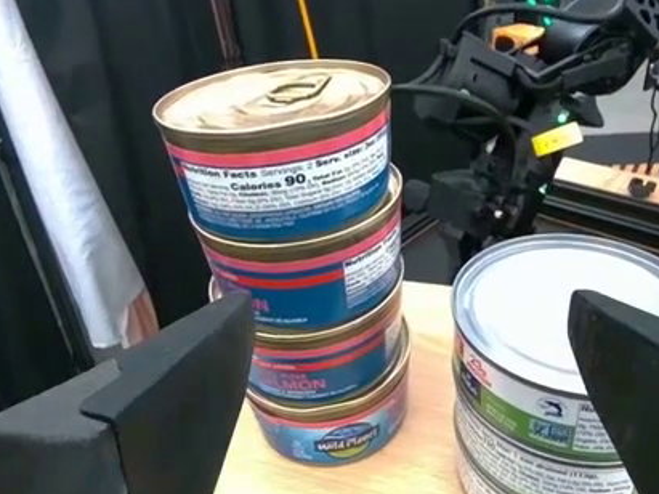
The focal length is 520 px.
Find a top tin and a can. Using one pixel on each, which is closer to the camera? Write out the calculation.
Top tin: pixel (517, 283), depth ≈ 19.9 cm
Can: pixel (274, 127), depth ≈ 15.9 cm
Compare the depths: 15.9 < 19.9
Closer to the camera: can
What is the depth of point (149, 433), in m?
0.067
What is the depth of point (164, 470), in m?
0.071
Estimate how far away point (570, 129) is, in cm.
39.6
